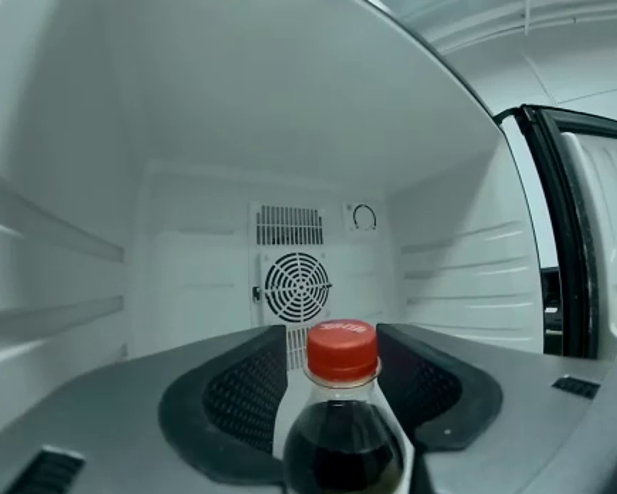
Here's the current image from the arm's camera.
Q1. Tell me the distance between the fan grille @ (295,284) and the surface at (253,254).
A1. 0.060 meters.

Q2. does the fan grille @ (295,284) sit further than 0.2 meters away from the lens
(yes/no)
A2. Yes.

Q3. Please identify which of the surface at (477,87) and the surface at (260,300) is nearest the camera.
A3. The surface at (260,300).

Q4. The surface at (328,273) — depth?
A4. 0.282 meters.

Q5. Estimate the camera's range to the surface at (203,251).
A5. 0.219 meters.

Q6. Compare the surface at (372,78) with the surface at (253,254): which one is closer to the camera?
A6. The surface at (372,78).

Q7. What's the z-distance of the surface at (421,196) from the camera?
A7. 0.281 meters.

